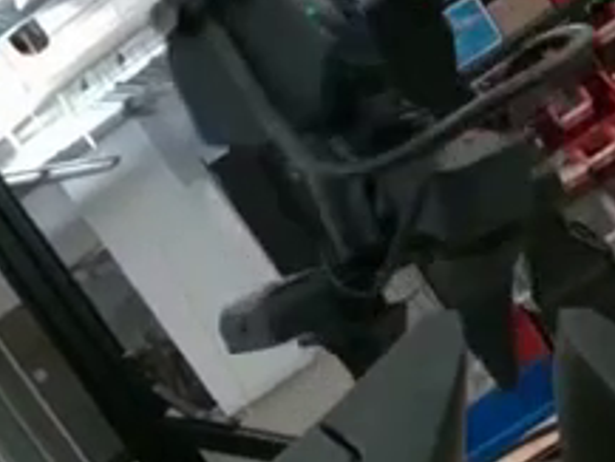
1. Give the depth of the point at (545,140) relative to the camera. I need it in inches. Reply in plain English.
The estimated depth of the point at (545,140) from the camera is 91.8 in.
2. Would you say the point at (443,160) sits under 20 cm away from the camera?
no
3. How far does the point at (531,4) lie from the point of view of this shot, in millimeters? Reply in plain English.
The camera is separated from the point at (531,4) by 2245 mm.
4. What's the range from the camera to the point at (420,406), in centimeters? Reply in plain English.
The estimated depth of the point at (420,406) from the camera is 7.8 cm.
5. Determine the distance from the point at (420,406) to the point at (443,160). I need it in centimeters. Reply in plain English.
The direct distance between the point at (420,406) and the point at (443,160) works out to 32.3 cm.
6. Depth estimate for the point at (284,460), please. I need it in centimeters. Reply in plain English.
The depth of the point at (284,460) is 7.0 cm.
